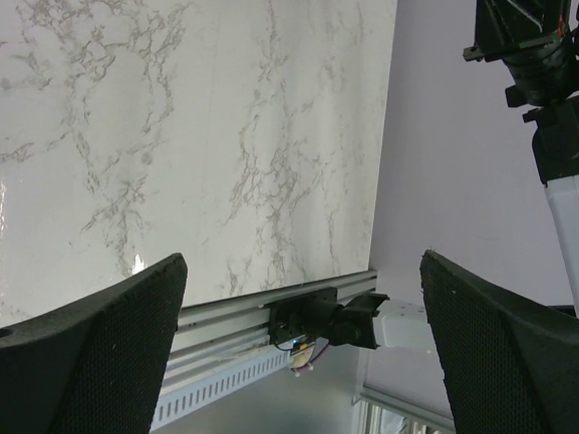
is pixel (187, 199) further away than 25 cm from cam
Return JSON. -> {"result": true}
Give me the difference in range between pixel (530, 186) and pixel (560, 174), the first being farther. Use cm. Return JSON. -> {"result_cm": 36.8}
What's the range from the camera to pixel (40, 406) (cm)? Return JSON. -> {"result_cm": 7.2}
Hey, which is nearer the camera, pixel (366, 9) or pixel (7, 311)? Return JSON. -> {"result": "pixel (7, 311)"}
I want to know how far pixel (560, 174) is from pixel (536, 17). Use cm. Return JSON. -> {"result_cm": 16.6}
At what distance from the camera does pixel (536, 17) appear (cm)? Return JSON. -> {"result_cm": 30.0}
